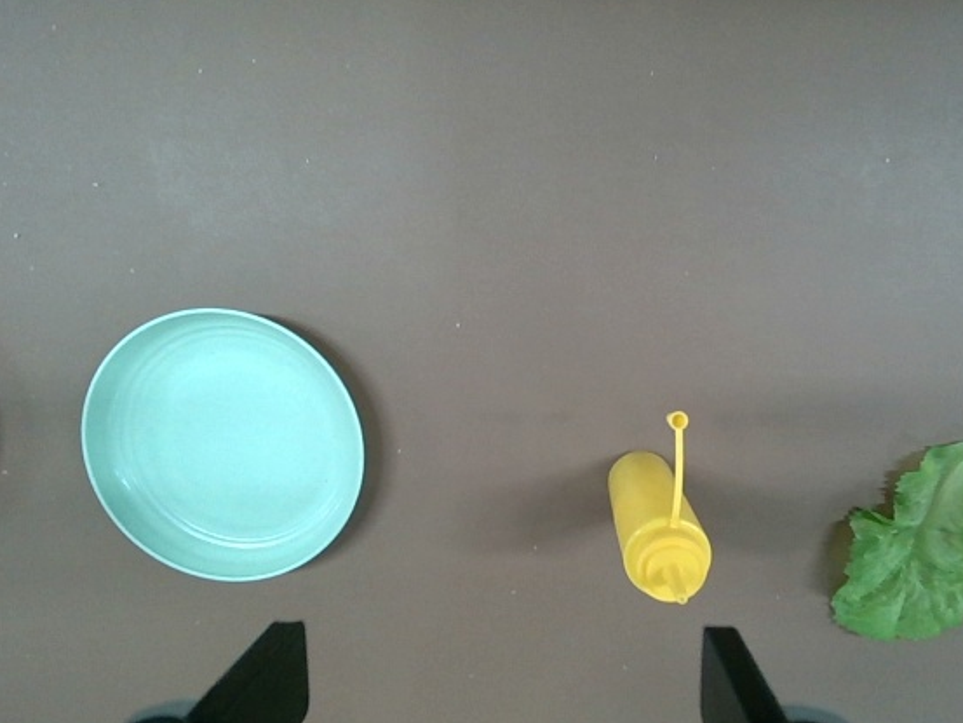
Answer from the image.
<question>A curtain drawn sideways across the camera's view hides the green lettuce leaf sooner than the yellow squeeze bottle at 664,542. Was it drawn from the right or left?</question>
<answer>right</answer>
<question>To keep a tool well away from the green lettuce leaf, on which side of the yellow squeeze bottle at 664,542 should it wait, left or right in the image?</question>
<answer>left</answer>
